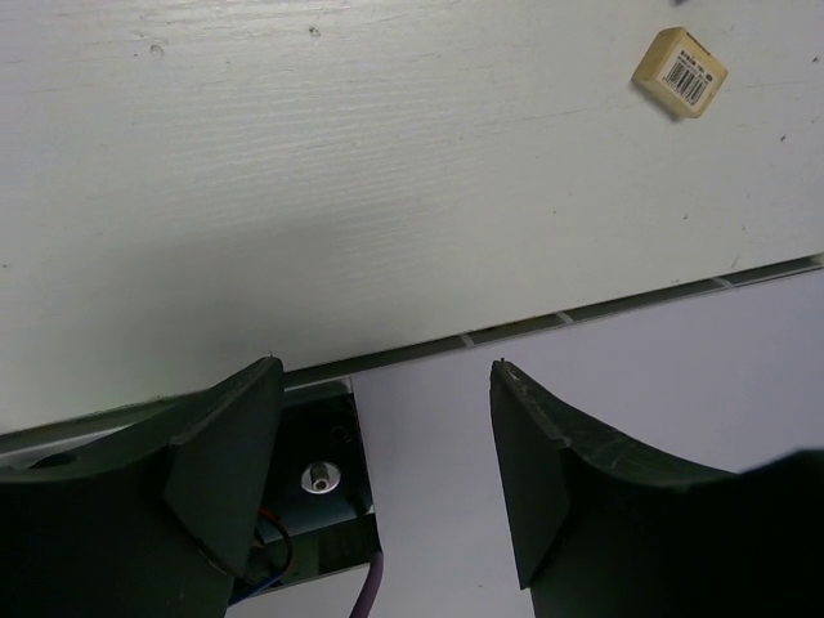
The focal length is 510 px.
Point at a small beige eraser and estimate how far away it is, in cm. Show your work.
Location: (676, 71)
Edge pixels: (650, 48), (711, 98)
Apparent size = √((711 − 650)² + (98 − 48)²) = 79 px
True size ≈ 3.4 cm
Distance from the camera = focal length × true size ÷ apparent size = 510 × 3.4 ÷ 79 = 21.9 cm
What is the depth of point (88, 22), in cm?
16.3
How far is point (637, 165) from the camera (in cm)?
23.1
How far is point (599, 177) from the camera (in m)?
0.228
